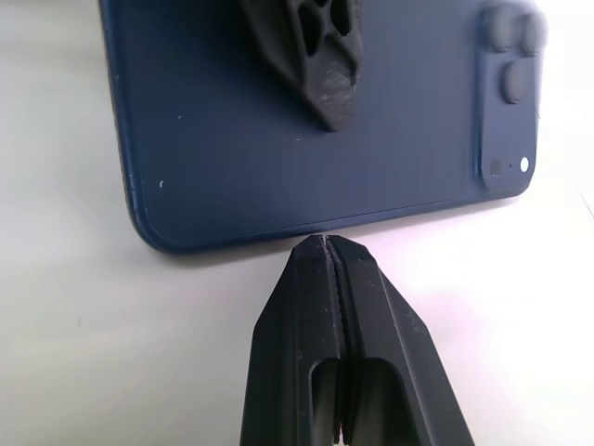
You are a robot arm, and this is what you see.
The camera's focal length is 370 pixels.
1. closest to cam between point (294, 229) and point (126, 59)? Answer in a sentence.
Point (294, 229) and point (126, 59) differ in depth, and the closer of them is point (126, 59).
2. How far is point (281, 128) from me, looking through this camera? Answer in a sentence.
From the lens, point (281, 128) is about 9.7 centimetres away.
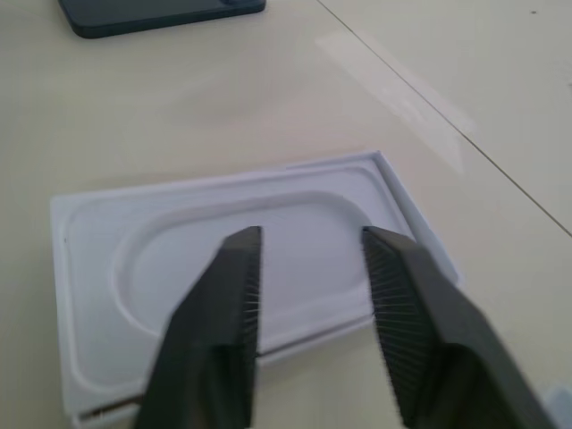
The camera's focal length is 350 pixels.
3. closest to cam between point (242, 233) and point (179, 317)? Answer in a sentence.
Point (242, 233) and point (179, 317) differ in depth, and the closer of them is point (179, 317).
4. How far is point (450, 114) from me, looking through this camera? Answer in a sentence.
From the lens, point (450, 114) is about 30.2 centimetres away.
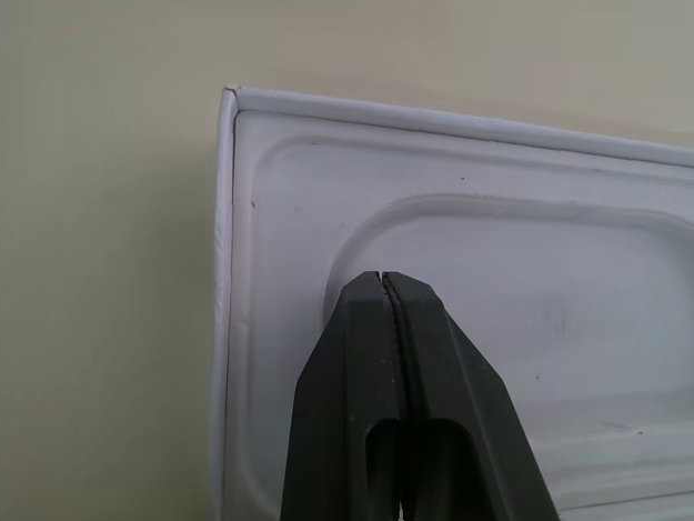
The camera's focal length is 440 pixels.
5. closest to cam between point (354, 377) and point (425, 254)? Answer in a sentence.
Point (354, 377) and point (425, 254) differ in depth, and the closer of them is point (354, 377).
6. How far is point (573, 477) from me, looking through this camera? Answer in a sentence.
From the lens, point (573, 477) is about 10.1 centimetres away.
